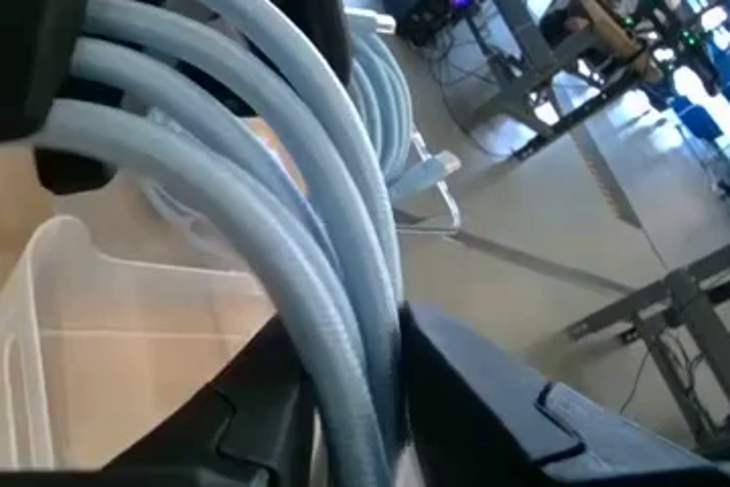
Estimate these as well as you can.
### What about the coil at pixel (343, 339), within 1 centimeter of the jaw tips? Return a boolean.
False

